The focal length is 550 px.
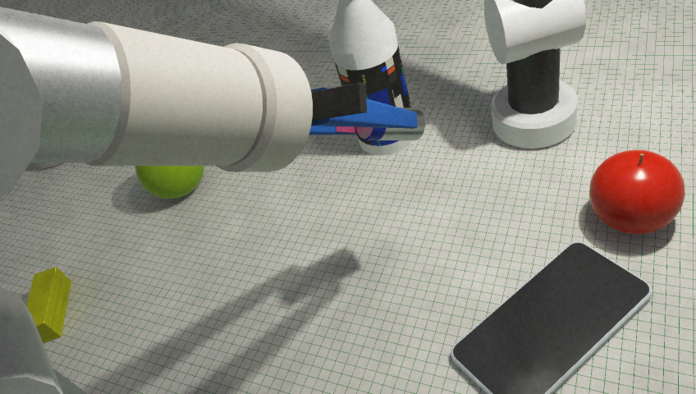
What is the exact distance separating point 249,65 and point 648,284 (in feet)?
1.187

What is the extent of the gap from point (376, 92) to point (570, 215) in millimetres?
227

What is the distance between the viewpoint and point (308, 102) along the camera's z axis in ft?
1.009

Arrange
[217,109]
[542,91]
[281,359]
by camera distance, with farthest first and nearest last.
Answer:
1. [542,91]
2. [281,359]
3. [217,109]

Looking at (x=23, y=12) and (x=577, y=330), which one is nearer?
(x=23, y=12)

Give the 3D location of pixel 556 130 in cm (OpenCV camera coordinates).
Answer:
(21.4, -6.9, 56.8)

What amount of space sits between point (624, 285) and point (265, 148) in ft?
1.066

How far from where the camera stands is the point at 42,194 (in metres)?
0.759

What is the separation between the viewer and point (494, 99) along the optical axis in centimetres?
60.8

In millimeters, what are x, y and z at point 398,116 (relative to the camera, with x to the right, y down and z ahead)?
(36, -57, 391)

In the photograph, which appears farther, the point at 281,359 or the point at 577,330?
the point at 281,359

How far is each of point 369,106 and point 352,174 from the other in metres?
0.279

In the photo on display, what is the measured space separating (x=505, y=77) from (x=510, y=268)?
28.7 centimetres

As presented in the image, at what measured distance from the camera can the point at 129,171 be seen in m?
0.745

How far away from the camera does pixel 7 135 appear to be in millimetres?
185

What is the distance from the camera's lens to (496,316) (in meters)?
0.459

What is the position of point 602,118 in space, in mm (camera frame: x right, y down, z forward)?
(274, -85, 596)

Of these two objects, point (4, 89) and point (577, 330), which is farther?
point (577, 330)

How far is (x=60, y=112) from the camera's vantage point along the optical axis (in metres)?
0.211

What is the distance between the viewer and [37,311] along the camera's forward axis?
0.565 metres

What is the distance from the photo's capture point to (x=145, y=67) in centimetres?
23.5

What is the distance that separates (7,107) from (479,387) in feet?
1.215

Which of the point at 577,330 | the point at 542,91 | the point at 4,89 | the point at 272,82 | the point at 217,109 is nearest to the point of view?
the point at 4,89
